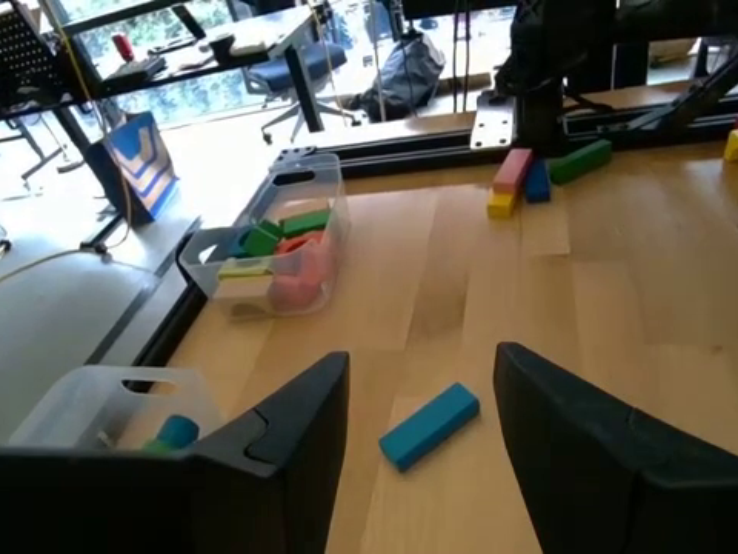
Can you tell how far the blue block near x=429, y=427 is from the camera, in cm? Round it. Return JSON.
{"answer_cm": 35}
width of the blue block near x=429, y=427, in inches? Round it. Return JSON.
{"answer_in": 1}
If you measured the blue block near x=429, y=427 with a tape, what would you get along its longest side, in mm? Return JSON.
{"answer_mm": 79}
